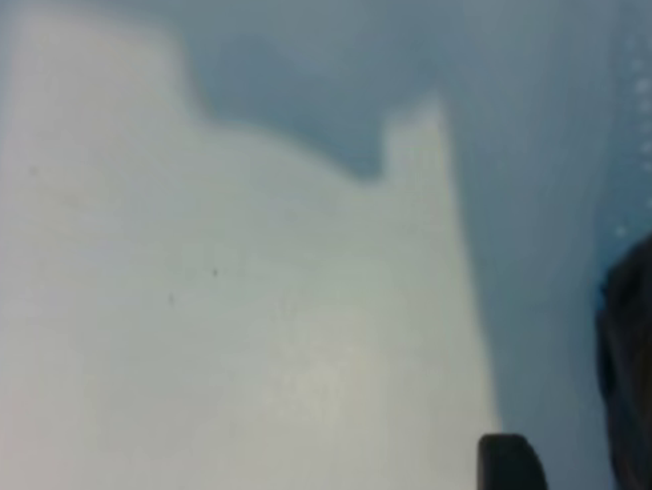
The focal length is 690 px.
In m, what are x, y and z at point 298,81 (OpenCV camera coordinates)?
(-0.005, -0.030, 0.129)

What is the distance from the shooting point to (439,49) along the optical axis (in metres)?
0.128

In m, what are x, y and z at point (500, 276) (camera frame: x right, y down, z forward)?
(0.037, 0.007, 0.142)

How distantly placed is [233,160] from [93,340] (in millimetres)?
48

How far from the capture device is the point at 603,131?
134 millimetres

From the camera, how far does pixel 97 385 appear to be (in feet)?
0.476

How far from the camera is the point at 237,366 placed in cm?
14.5

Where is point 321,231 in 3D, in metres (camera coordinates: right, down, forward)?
(-0.001, -0.003, 0.136)

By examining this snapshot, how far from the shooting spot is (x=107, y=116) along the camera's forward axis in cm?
12.9

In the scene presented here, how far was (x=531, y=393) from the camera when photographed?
6.04 inches

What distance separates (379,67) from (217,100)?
1.21 inches

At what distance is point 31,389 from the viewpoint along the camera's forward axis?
14.8 centimetres

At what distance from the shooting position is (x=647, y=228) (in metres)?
0.143

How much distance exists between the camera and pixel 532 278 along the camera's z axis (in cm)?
14.3

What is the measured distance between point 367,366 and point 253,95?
2.41 inches

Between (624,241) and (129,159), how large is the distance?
0.102 meters

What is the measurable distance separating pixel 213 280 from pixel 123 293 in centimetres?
1.8

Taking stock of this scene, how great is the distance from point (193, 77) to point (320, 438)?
0.266 feet
